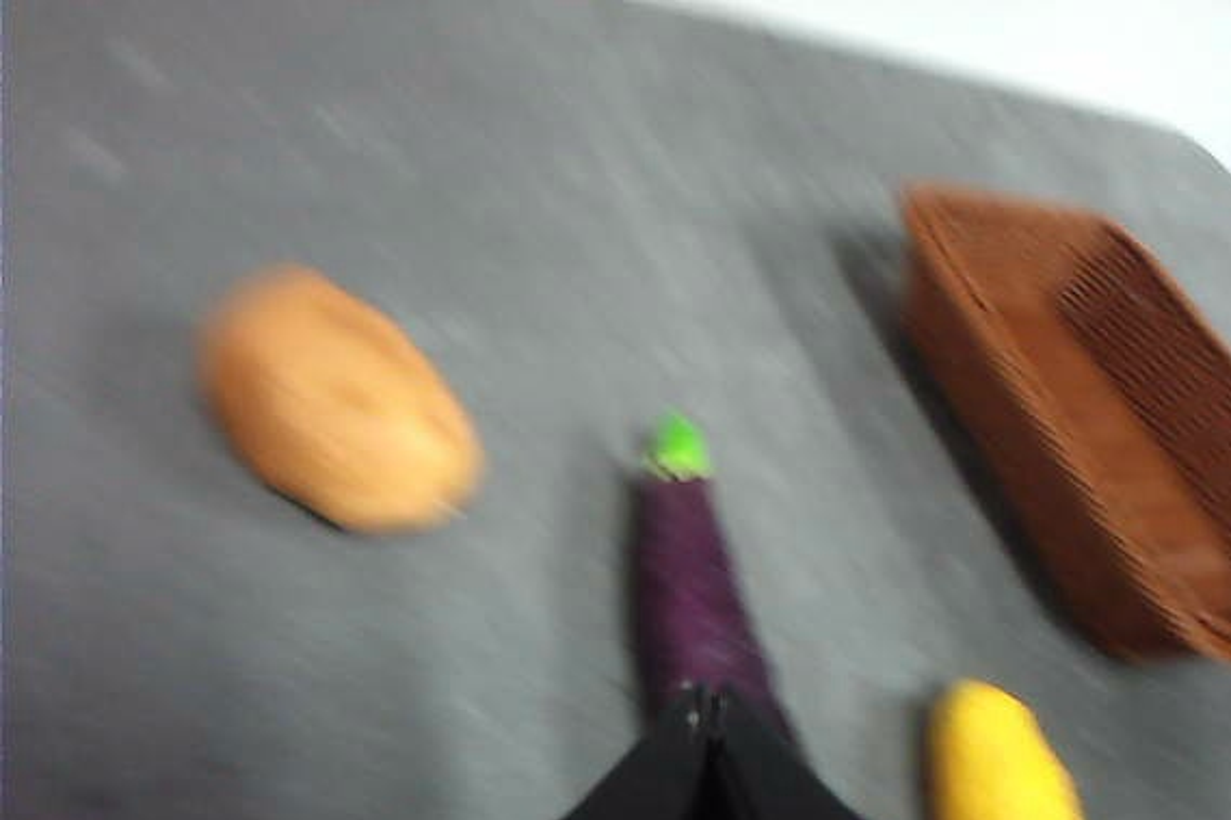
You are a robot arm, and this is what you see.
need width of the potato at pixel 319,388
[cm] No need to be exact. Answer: Just about 6 centimeters.
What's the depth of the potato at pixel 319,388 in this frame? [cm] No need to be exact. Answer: 29 centimeters, roughly.
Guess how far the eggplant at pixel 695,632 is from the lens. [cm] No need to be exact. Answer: The depth is 31 centimeters.
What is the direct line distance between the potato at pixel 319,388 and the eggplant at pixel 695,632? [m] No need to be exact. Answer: ~0.14 meters
